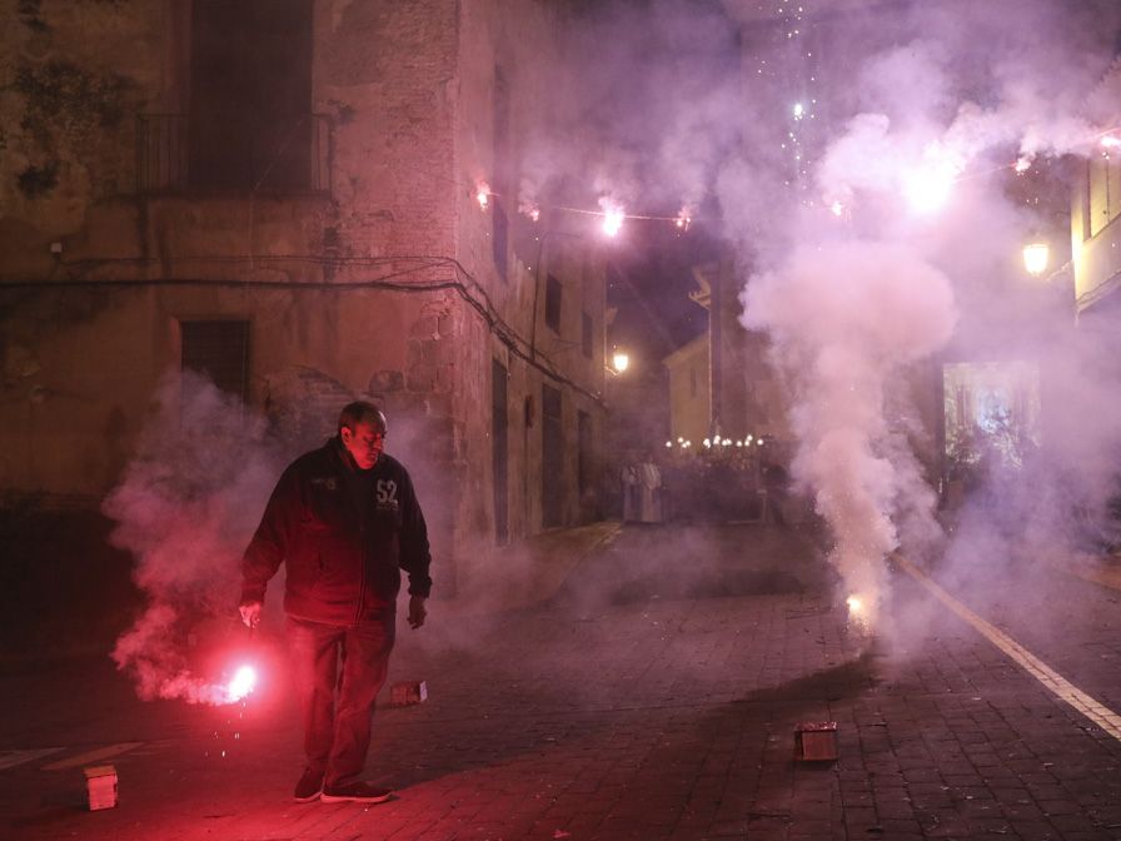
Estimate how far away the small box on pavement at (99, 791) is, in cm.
471.5
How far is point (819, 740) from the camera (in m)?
4.652
